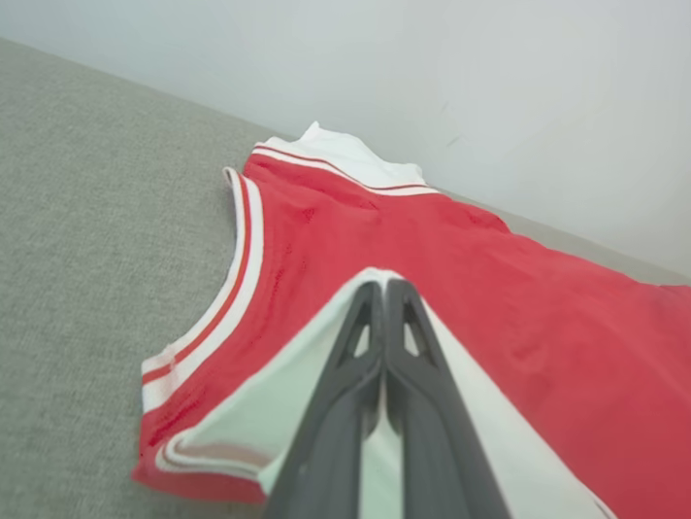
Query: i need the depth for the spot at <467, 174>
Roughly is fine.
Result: 64 centimeters
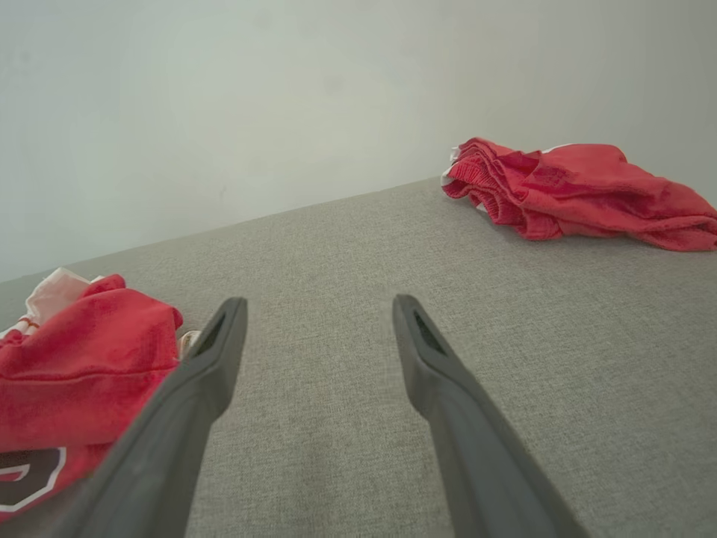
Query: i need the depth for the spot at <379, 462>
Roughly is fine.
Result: 16 centimeters
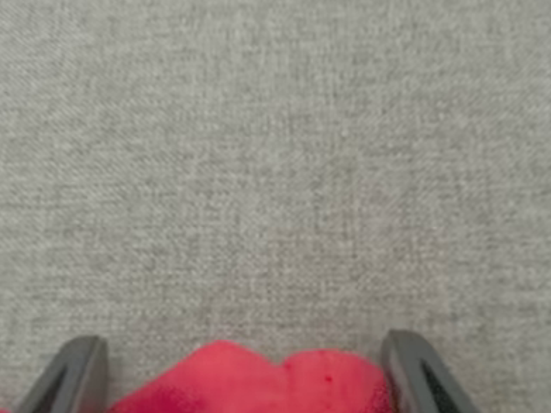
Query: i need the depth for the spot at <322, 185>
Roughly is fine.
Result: 11 centimeters
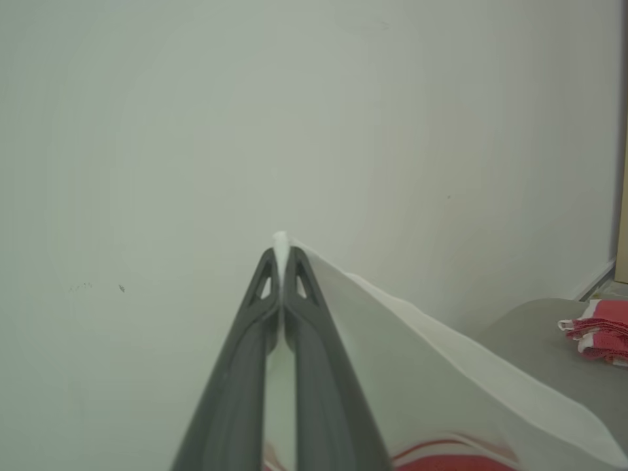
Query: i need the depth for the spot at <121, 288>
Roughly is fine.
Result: 34 centimeters
